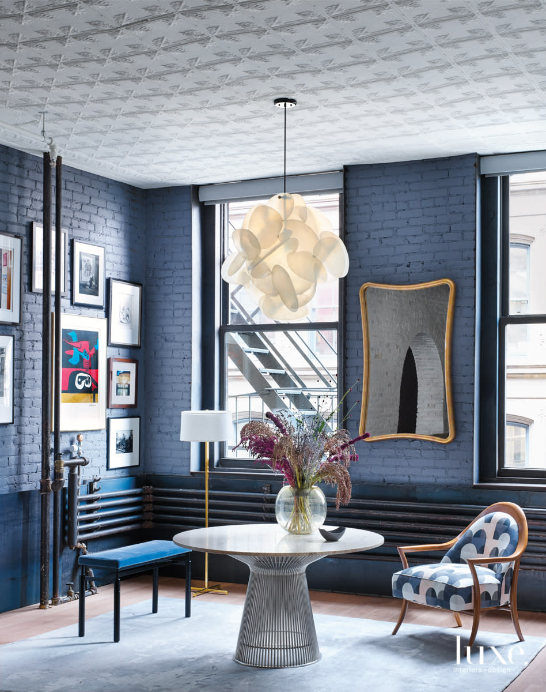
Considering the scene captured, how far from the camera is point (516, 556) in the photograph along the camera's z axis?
5.03 m

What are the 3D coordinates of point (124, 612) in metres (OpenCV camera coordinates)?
(-1.06, 1.90, 5.97)

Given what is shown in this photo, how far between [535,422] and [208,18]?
3.89 metres

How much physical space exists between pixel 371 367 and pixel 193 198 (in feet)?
7.43

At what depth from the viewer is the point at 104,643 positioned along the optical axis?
519 cm

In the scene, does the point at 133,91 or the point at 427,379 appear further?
the point at 427,379

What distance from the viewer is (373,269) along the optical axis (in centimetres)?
669

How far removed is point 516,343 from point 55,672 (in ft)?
13.1

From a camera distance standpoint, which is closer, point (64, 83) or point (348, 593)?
point (64, 83)

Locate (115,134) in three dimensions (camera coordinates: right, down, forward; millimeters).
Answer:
(-1119, -1504, 5938)

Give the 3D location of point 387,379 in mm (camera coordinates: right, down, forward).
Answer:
(897, 264, 6555)

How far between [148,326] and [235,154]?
1.87m

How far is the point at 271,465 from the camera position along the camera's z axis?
502cm

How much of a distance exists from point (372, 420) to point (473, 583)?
186cm

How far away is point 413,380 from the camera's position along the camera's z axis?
6.47 m

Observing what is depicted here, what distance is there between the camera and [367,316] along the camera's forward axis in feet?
21.8

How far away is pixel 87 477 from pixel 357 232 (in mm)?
2952

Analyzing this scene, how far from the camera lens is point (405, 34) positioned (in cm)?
424

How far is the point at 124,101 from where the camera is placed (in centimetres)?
524

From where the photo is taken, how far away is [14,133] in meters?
5.80

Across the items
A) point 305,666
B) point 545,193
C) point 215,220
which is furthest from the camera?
point 215,220

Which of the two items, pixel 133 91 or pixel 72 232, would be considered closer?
pixel 133 91

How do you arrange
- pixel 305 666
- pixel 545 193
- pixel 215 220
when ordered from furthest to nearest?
pixel 215 220
pixel 545 193
pixel 305 666
